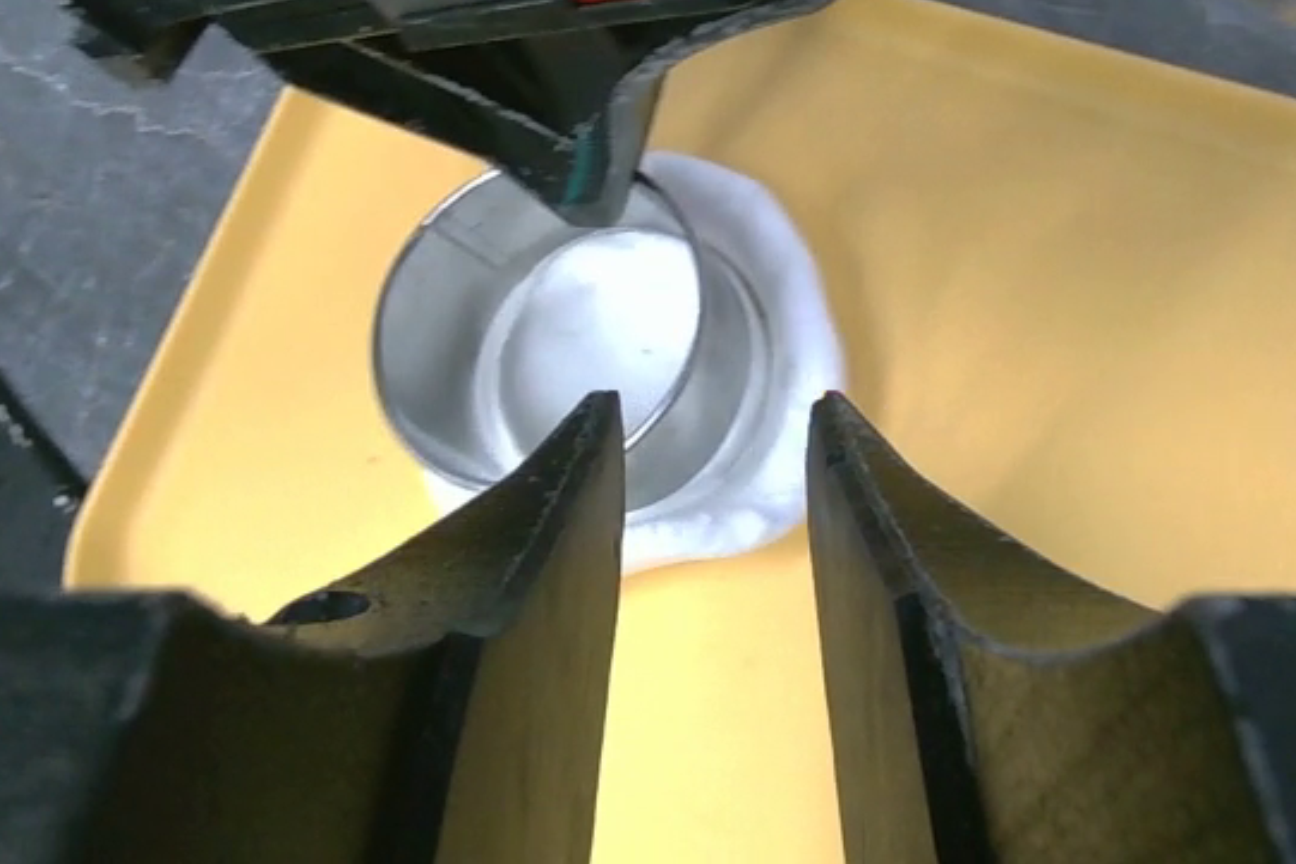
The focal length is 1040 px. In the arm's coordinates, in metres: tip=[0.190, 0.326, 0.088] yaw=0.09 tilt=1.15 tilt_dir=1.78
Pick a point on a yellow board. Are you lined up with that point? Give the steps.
Yellow board: pixel (1278, 343)
Where the gripper would land if lowered vertically: (819, 463)
Offset right in the image: about 0.094 m
Offset up in the image: about 0.022 m
Image right, in the arm's axes = (cos(yaw), sin(yaw)) = (cos(0.09), sin(0.09)) = (0.996, 0.090)
Image up, in the arm's axes = (-sin(yaw), cos(yaw)) = (-0.090, 0.996)
Move = offset right * image right + offset up * image up = 0.094 * (0.996, 0.090) + 0.022 * (-0.090, 0.996) = (0.092, 0.030) m
Target = tip + move = (0.190, 0.326) + (0.092, 0.030) = (0.282, 0.356) m
Distance to move = sqrt(0.092^2 + 0.030^2) = 0.097 m
Lined up (within 0.02 m)? 0.097 >= 0.02, so no
